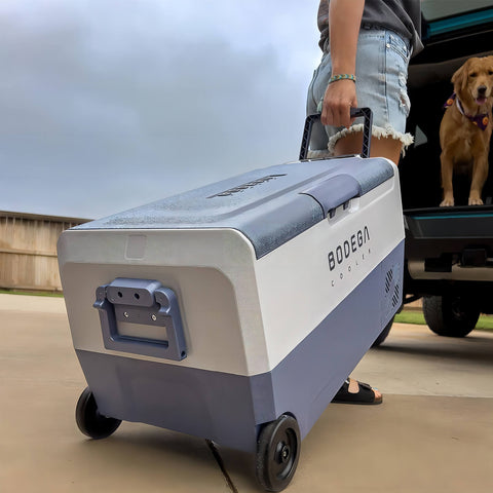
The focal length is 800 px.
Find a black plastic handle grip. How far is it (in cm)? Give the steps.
Position in the image: (353, 115)
Opposite edges: (303, 137), (372, 124)
Apparent span = sqrt((372 - 303)^2 + (137 - 124)^2) = 70 px
Real span ≈ 17.1 cm
Distance from the camera = focal length * real span / apparent span = 800 * 17.1 / 70 = 195.4 cm
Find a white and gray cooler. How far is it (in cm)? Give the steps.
Position in the image: (234, 304)
Opposite edges: (77, 406), (401, 221)
Apparent span = sqrt((401 - 77)^2 + (406 - 221)^2) = 373 px
Real span ≈ 72.9 cm
Distance from the camera = focal length * real span / apparent span = 800 * 72.9 / 373 = 156.4 cm
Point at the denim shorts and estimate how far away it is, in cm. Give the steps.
Position in the image: (369, 88)
Opposite edges: (330, 151), (402, 38)
Apparent span = sqrt((402 - 330)^2 + (151 - 38)^2) = 134 px
Real span ≈ 33.8 cm
Distance from the camera = focal length * real span / apparent span = 800 * 33.8 / 134 = 201.8 cm
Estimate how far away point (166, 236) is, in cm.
149.2
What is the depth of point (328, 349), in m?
1.652
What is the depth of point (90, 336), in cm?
162.0
